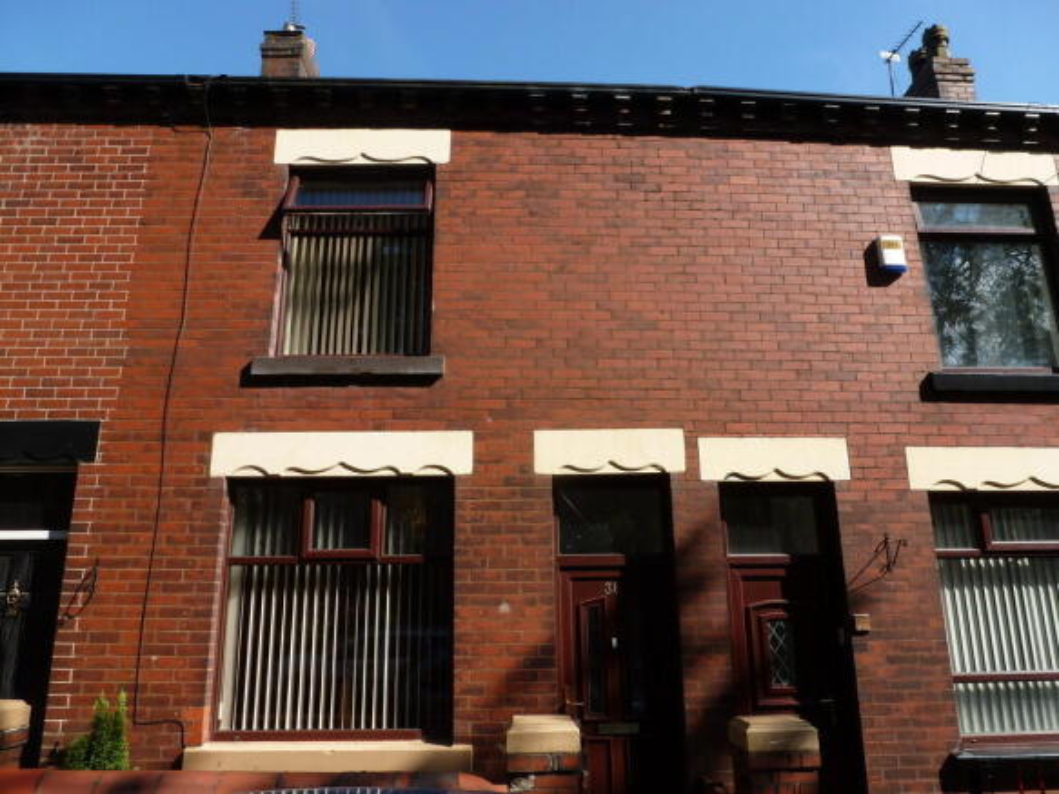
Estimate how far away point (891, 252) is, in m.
6.03
